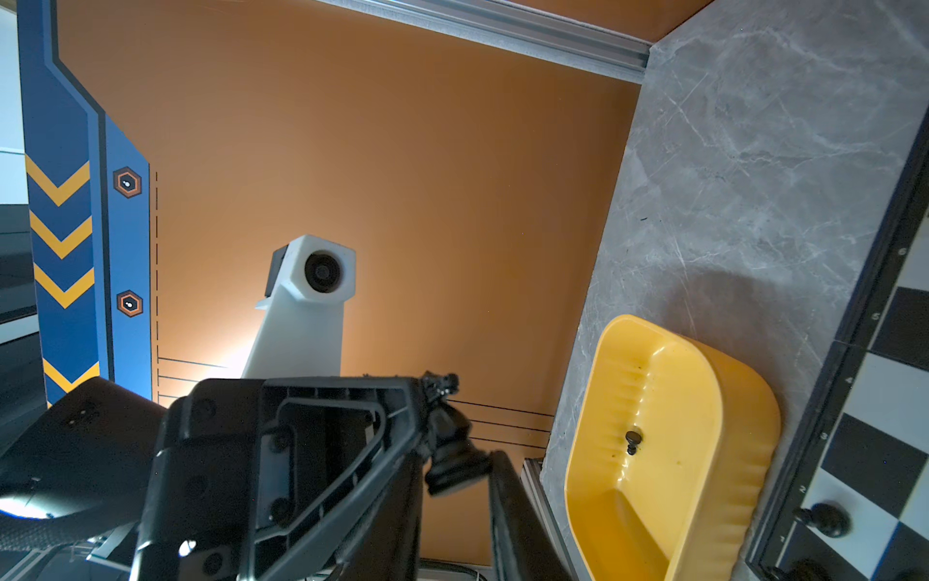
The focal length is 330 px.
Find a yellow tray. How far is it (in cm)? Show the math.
Location: (659, 507)
Opposite edges: (575, 437), (759, 490)
Apparent span = √((759 - 575)² + (490 - 437)²) = 191 px
True span ≈ 17.8 cm
Depth = focal length · true span / apparent span = 330 · 17.8 / 191 = 30.8 cm
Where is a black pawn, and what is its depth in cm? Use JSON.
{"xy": [824, 517], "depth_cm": 19.0}
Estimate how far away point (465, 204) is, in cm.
58.6
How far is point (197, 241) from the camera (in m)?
0.575
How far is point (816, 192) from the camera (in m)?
0.244
